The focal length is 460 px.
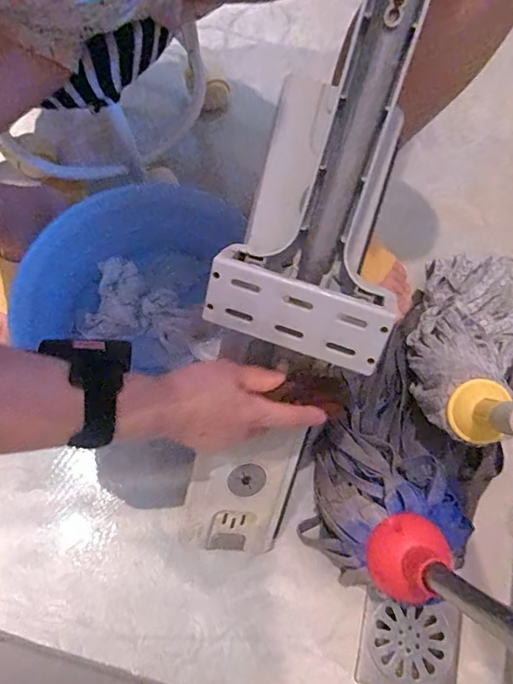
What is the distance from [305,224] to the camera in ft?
1.165

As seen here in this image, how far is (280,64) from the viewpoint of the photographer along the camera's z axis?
74.0 centimetres

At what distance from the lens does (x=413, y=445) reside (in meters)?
0.485

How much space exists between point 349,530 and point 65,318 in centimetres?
38.3

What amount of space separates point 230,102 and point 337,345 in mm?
513

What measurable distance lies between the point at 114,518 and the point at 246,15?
0.792m

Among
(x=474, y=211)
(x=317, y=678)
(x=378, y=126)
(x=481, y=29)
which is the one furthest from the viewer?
(x=474, y=211)

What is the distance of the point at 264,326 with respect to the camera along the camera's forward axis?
13.69 inches

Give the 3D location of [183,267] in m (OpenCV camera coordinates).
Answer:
(-0.093, -0.093, 0.588)

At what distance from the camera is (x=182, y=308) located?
0.563m

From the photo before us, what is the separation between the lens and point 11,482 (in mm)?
514

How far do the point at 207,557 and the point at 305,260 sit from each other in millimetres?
336

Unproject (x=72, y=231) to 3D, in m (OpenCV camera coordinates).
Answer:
(-0.221, -0.132, 0.553)

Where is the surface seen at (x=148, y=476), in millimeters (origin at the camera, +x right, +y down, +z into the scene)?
(-122, 152, 512)

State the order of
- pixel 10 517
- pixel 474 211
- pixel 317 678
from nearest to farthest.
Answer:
pixel 317 678, pixel 10 517, pixel 474 211

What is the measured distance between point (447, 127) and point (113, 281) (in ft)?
1.742

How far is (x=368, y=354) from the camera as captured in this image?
1.104 ft

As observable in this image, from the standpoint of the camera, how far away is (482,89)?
2.370ft

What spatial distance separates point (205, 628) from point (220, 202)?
509 mm

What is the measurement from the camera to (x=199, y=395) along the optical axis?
343 millimetres

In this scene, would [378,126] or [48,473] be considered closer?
[378,126]

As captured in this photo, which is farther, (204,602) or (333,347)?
(204,602)

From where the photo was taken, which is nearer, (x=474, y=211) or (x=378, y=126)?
(x=378, y=126)
